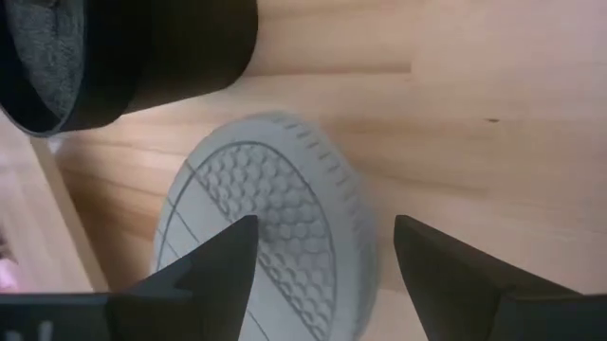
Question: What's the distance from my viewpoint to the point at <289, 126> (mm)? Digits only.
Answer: 107

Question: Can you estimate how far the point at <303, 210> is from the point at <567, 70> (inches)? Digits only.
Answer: 4.4

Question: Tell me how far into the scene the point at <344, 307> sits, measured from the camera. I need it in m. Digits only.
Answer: 0.102

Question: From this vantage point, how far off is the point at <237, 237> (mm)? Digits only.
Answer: 84

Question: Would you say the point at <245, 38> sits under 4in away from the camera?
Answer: No

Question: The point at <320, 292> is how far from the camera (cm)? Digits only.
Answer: 10.5

